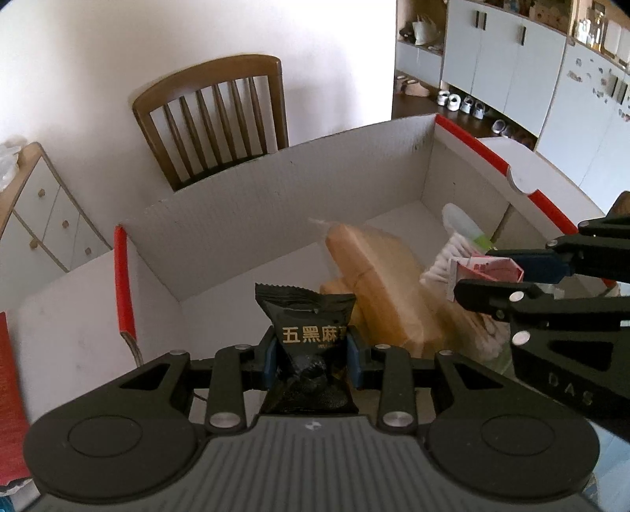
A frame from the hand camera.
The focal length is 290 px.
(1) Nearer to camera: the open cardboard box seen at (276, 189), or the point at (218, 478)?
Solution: The point at (218, 478).
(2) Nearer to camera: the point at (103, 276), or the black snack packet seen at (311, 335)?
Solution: The black snack packet seen at (311, 335).
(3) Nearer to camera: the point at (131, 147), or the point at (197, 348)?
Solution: The point at (197, 348).
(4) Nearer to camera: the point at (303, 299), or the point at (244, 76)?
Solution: The point at (303, 299).
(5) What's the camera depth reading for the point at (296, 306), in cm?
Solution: 14.5 centimeters.
